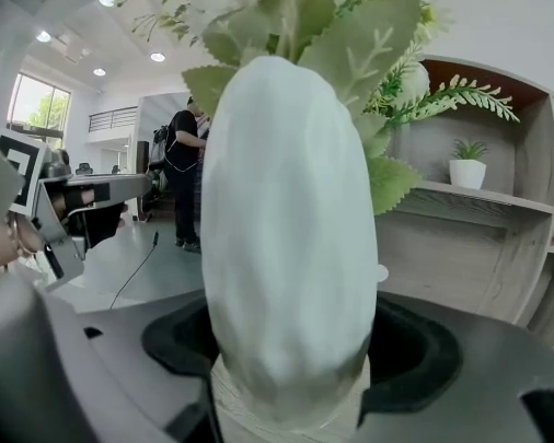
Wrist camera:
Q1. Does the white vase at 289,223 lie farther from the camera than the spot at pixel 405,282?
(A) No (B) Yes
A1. A

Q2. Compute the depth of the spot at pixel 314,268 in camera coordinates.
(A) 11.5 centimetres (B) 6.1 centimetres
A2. B

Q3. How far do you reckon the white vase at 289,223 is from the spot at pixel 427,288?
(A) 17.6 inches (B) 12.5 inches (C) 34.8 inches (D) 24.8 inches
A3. A

